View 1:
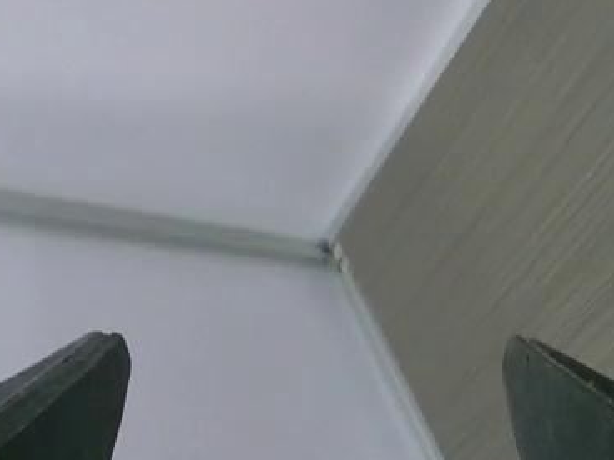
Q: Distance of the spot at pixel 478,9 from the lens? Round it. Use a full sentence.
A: The spot at pixel 478,9 has a depth from the camera of 67cm.
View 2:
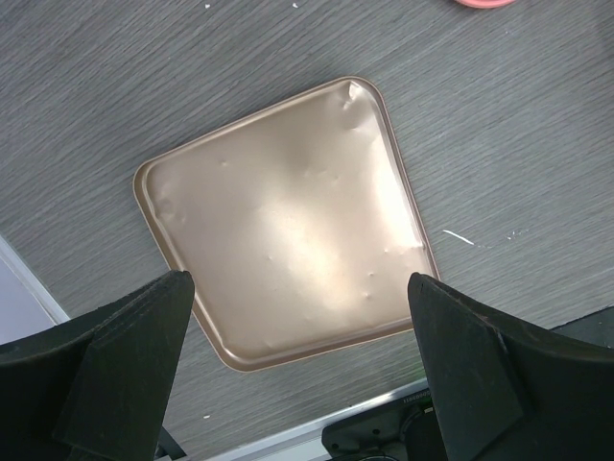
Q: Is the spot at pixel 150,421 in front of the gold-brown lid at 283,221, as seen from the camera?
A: Yes.
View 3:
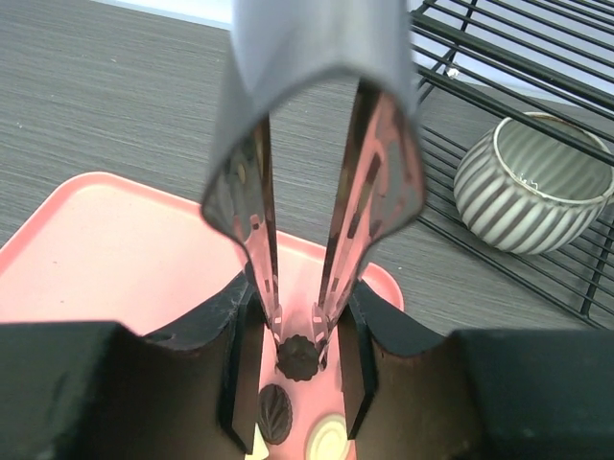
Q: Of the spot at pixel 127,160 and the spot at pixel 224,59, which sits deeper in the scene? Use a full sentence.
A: Given the spot at pixel 127,160 and the spot at pixel 224,59, the farther one from the lens is the spot at pixel 224,59.
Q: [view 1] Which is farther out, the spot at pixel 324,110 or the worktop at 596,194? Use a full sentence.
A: Between the spot at pixel 324,110 and the worktop at 596,194, the object deeper in the scene is the spot at pixel 324,110.
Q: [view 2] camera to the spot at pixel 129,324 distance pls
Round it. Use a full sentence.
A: Seen from the camera, the spot at pixel 129,324 lies at a depth of 10cm.
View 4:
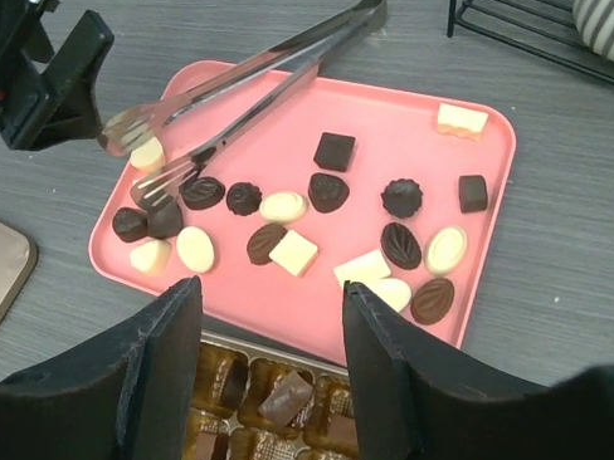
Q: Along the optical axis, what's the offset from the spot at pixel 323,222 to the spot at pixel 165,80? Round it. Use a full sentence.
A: Relative to the camera, the spot at pixel 165,80 is deeper than the spot at pixel 323,222 by 9cm.
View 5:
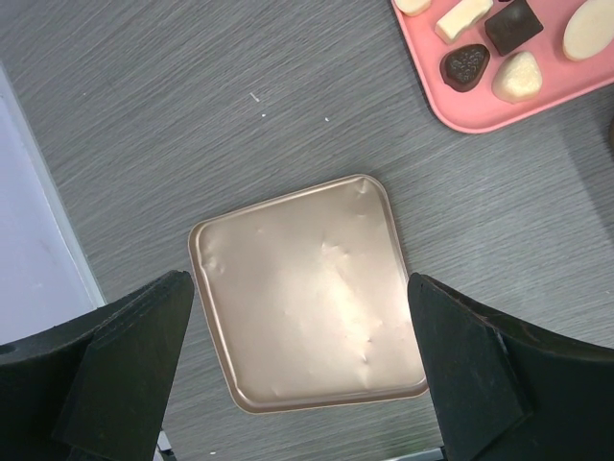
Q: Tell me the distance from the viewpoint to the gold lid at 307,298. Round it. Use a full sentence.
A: In this image, the depth of the gold lid at 307,298 is roughly 33cm.
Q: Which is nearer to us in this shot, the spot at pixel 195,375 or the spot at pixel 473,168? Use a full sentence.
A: For the spot at pixel 195,375 versus the spot at pixel 473,168, closer to the camera is the spot at pixel 473,168.
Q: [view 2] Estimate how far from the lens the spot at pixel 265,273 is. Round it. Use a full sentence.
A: Seen from the camera, the spot at pixel 265,273 lies at a depth of 29cm.
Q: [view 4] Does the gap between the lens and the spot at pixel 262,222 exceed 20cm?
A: Yes.
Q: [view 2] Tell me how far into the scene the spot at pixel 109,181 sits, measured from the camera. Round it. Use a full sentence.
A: The spot at pixel 109,181 sits 28cm from the camera.
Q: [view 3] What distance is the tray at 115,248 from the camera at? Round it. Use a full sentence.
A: The range from the camera to the tray at 115,248 is 30cm.
